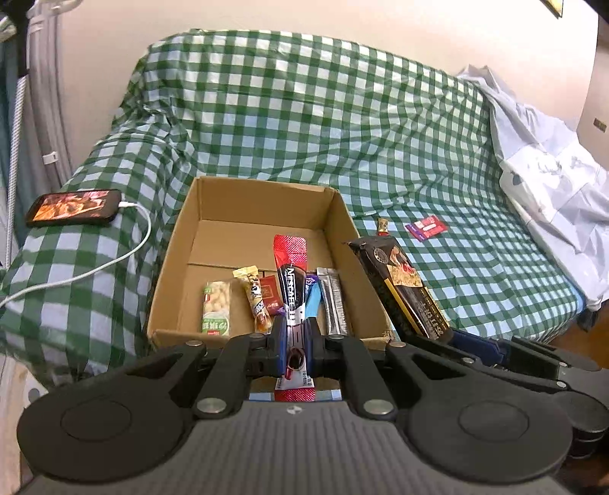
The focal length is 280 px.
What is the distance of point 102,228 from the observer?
333 millimetres

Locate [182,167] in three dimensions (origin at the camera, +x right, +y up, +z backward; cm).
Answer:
(-29.7, 22.7, -67.5)

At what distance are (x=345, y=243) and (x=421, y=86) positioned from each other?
694 millimetres

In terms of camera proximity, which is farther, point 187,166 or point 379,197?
point 379,197

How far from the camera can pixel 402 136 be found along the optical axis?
791 millimetres

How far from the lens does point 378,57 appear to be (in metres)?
0.702

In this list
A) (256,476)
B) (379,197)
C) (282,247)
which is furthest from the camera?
(379,197)

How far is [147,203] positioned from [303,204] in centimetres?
30.6

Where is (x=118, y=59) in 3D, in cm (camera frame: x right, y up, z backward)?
(-59.9, 65.3, -63.9)

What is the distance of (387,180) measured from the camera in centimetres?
80.5

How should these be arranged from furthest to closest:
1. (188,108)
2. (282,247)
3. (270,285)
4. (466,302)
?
(188,108) → (466,302) → (270,285) → (282,247)

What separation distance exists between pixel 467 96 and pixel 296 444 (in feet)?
3.898

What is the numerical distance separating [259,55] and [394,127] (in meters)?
0.454

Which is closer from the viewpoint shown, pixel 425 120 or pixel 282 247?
pixel 282 247

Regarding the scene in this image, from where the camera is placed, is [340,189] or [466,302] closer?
[466,302]

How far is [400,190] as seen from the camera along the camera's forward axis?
80.6cm

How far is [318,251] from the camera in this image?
0.567 m

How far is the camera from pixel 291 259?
161 mm

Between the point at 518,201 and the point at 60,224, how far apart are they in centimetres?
138.7

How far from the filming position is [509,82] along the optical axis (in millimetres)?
880

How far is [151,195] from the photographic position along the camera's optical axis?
0.477 m

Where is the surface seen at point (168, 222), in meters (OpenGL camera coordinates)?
(-0.293, 0.071, -0.596)

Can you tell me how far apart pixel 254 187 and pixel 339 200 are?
167 mm
